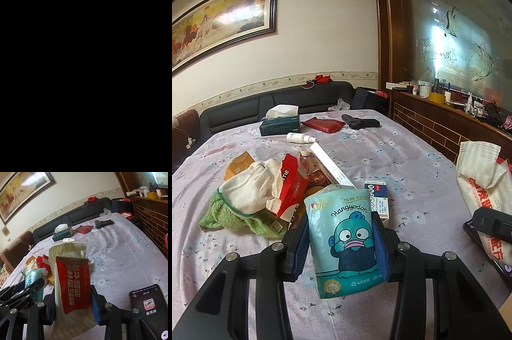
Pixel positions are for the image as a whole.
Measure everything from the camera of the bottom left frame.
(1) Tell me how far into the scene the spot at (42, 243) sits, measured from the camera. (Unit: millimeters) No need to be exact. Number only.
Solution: 822
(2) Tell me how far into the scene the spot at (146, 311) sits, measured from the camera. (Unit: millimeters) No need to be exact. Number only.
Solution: 118
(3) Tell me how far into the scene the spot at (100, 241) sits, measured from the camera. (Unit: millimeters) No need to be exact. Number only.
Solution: 411
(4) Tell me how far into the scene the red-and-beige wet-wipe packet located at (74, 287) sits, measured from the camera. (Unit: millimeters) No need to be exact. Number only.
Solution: 93
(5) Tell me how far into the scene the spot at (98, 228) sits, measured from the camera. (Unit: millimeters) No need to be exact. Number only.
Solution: 549
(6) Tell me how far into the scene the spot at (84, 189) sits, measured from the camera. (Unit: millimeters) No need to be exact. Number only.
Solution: 1455
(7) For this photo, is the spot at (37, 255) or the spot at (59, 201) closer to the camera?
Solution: spot at (37, 255)
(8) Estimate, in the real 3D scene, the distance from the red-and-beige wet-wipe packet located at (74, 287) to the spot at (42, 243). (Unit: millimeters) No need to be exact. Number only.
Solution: 837
